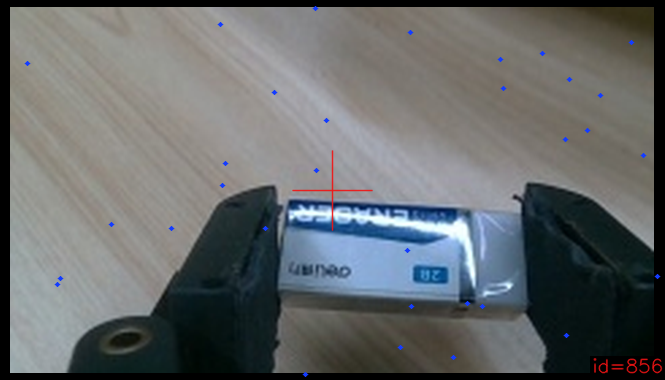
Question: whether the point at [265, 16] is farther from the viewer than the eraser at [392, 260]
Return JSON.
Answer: {"value": true}

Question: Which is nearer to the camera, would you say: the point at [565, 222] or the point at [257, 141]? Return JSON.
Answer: {"value": "point at [565, 222]"}

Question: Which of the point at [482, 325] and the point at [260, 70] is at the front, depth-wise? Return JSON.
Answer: {"value": "point at [482, 325]"}

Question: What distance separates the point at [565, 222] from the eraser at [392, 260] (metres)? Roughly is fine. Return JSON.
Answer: {"value_m": 0.03}

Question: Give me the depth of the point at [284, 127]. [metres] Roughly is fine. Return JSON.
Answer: {"value_m": 0.15}

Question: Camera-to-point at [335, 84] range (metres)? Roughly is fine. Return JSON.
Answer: {"value_m": 0.16}

